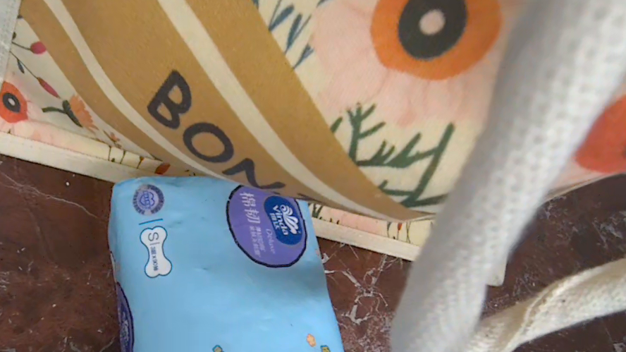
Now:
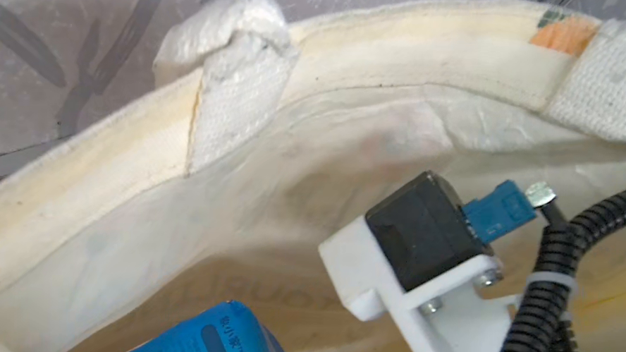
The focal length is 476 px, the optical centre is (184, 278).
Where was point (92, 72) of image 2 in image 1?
out of view
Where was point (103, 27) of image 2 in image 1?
out of view
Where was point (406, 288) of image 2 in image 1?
moved
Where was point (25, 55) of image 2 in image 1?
out of view
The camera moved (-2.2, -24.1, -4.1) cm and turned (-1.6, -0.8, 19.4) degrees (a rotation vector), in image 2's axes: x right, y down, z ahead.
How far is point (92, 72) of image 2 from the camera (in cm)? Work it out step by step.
In image 1: out of view, so can't triangulate
Estimated depth: about 41.3 cm
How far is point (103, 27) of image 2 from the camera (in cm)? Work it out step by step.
In image 1: out of view, so can't triangulate
Estimated depth: about 38.0 cm
